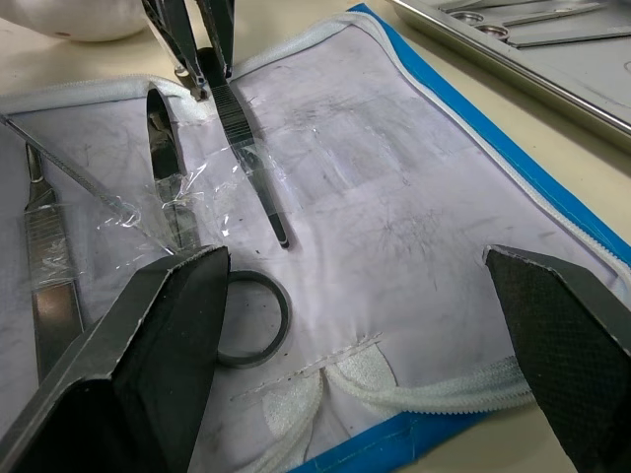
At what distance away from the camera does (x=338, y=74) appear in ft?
0.58

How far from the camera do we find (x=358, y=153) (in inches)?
5.72

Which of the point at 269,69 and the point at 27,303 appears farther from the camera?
the point at 269,69

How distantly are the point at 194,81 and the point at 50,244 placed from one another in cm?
8.4

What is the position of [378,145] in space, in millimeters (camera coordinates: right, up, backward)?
(24, 34, -148)

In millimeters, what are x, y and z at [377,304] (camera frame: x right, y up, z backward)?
(16, -19, -105)

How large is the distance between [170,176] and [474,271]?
10.4 cm

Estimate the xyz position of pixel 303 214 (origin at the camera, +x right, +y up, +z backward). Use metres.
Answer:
(-0.004, 0.006, -0.127)

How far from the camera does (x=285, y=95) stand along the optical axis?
0.17 meters

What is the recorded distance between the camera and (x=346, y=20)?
205 mm

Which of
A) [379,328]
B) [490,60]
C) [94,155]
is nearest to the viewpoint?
[379,328]

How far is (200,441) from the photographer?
0.276 ft

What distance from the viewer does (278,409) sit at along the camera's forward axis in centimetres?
8.8

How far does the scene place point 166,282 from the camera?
2.68 inches

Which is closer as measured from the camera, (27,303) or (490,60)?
(27,303)

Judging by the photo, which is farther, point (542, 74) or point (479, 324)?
point (542, 74)

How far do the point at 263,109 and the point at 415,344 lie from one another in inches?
4.48

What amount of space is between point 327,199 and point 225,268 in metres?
0.05

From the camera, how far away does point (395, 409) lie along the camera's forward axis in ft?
0.29

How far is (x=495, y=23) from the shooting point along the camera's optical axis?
0.830 feet

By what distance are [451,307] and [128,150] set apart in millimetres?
128

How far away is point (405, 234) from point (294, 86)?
92 millimetres

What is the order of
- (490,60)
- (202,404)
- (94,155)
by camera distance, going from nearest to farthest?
(202,404), (94,155), (490,60)
